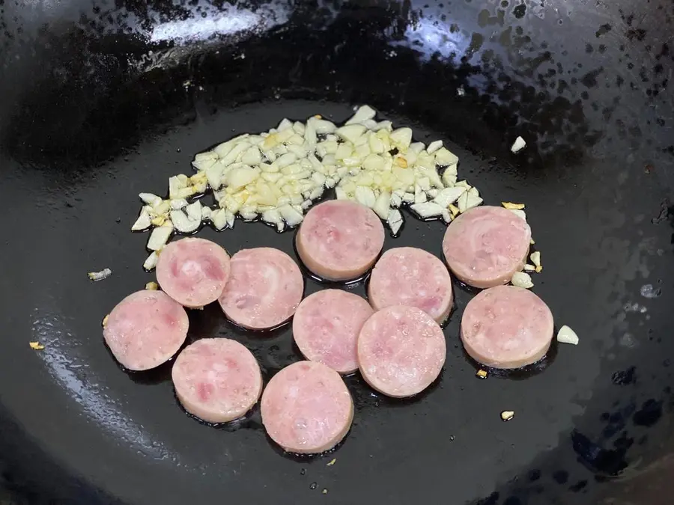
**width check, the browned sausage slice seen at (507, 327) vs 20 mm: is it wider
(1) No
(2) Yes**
(2)

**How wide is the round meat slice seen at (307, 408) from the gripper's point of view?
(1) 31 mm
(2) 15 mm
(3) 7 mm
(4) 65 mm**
(1)

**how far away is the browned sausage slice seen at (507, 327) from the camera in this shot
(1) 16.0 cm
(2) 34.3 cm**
(2)

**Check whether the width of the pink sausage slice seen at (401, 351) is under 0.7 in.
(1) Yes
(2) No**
(2)

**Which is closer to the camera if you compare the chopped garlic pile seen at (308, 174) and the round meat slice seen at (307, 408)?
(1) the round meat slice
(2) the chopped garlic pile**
(1)

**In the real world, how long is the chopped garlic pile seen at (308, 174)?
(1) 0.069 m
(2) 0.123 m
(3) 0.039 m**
(2)

